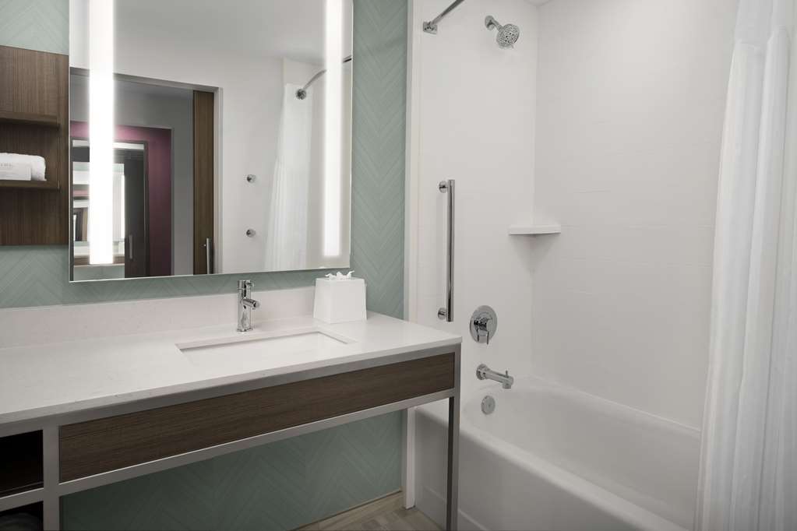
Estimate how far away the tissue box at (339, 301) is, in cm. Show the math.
Edge pixels: (314, 298), (366, 298)
Actual size ≈ 18.1 cm
Size in the image = 366 − 314 = 52 px
Focal length ≈ 490 px
Distance = focal length × actual size ÷ size in the image = 490 × 18.1 ÷ 52 = 170.6 cm
